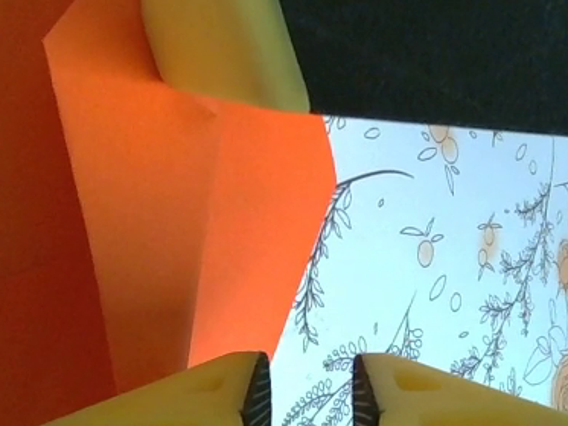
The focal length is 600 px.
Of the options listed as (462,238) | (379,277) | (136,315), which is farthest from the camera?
(462,238)

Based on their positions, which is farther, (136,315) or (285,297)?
(285,297)

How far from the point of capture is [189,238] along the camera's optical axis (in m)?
0.118

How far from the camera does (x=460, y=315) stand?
0.634ft

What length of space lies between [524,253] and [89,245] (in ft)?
0.576

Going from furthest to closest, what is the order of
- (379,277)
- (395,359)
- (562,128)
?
1. (379,277)
2. (395,359)
3. (562,128)

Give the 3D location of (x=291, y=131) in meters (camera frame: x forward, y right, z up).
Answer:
(0.141, 0.002, 0.020)

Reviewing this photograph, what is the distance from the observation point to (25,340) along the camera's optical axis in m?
0.099

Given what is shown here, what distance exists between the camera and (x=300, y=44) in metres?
0.067

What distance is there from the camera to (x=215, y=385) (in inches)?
3.23

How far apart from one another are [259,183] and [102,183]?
0.137 feet

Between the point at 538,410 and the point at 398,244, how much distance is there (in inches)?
3.97

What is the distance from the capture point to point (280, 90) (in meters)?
0.070

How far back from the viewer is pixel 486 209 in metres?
0.208

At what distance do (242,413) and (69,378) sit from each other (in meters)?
0.044

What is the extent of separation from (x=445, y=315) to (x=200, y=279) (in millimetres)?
95

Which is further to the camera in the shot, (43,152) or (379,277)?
(379,277)

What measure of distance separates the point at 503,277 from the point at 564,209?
64mm

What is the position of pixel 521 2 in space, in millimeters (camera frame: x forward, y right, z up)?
(59, 24, 22)

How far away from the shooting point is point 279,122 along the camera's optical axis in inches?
5.46

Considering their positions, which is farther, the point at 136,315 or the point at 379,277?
the point at 379,277

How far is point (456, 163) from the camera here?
0.196 m

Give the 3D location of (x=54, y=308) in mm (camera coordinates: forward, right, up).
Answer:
(102, -39, -16)
